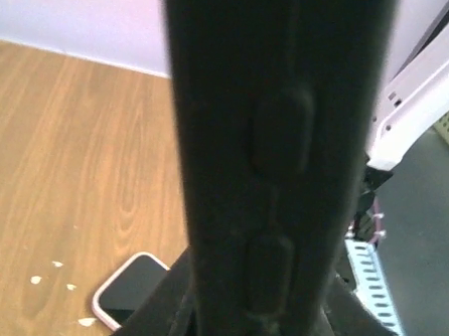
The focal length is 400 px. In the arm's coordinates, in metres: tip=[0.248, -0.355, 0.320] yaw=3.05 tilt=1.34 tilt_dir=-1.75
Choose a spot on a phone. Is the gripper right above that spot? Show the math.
Phone: at (125, 291)
Spot straight below the gripper: below the image
Offset right in the image ≈ -0.018 m
Offset up in the image ≈ 0.131 m
Image right, in the arm's axes = (cos(yaw), sin(yaw)) = (cos(3.05), sin(3.05)) = (-0.996, 0.091)
Image up, in the arm's axes = (-sin(yaw), cos(yaw)) = (-0.091, -0.996)
Move = offset right × image right + offset up × image up = -0.018 × (-0.996, 0.091) + 0.131 × (-0.091, -0.996) = (0.006, -0.132) m
New position = tip + move = (0.248, -0.355) + (0.006, -0.132) = (0.254, -0.487) m
Length of the move = √(0.006² + (-0.132)²) = 0.132 m
Lined up (within 0.02 m)? 0.132 ≥ 0.02, so no
